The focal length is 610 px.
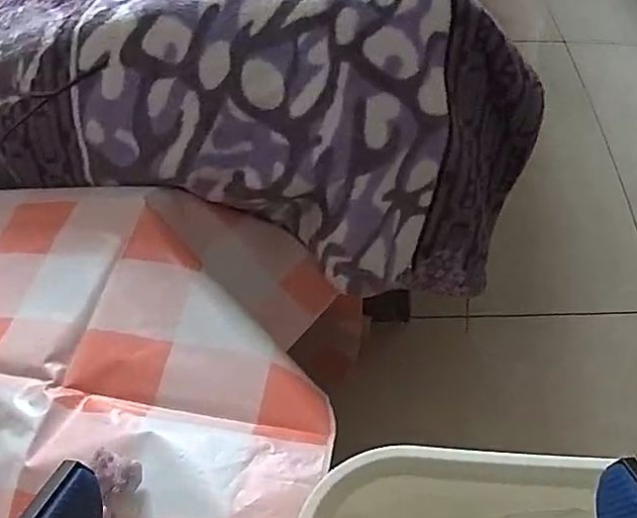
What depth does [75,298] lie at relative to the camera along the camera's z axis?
1.181ft

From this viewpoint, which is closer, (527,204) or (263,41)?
(263,41)

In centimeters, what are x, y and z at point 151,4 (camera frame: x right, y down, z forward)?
(-12.8, -19.4, 42.6)

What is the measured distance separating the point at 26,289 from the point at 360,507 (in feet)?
0.832

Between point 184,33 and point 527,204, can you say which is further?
point 527,204

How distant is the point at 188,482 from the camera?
0.268 meters

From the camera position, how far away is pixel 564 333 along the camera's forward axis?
0.587 metres

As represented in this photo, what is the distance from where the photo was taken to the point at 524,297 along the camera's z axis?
624 mm

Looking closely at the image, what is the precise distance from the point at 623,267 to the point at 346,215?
1.291 ft

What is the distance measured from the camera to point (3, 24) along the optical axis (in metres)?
0.485

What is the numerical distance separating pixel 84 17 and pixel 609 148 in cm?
67.5

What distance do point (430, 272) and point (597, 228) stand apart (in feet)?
1.077

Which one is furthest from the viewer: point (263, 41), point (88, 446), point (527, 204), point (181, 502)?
point (527, 204)

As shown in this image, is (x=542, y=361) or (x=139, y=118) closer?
(x=139, y=118)

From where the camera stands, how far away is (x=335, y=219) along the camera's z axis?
424mm

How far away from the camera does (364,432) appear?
551 millimetres

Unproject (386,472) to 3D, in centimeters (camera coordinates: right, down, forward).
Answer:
(3.0, 9.5, 25.9)

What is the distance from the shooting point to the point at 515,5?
109.6 centimetres

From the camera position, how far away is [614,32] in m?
0.986

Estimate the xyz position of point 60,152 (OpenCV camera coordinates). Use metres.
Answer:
(-0.206, -0.087, 0.455)

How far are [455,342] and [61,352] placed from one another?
0.396 m

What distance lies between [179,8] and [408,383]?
394 mm

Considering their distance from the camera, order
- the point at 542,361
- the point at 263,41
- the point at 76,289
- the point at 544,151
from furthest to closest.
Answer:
the point at 544,151 → the point at 542,361 → the point at 263,41 → the point at 76,289
